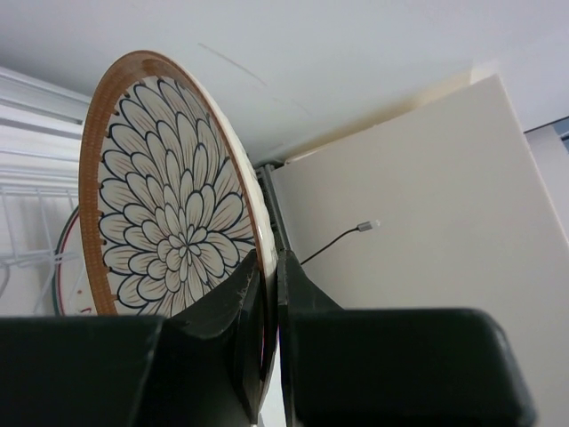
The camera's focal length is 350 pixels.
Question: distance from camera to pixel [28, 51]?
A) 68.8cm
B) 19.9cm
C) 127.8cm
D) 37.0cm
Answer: D) 37.0cm

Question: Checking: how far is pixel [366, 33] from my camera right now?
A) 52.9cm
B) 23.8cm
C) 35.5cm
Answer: A) 52.9cm

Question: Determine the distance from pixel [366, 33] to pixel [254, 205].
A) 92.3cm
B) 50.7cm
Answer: B) 50.7cm

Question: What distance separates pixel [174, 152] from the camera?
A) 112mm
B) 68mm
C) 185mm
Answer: C) 185mm

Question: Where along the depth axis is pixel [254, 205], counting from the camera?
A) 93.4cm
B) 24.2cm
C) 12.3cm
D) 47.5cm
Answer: C) 12.3cm

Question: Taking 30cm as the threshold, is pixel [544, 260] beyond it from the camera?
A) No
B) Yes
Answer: B) Yes

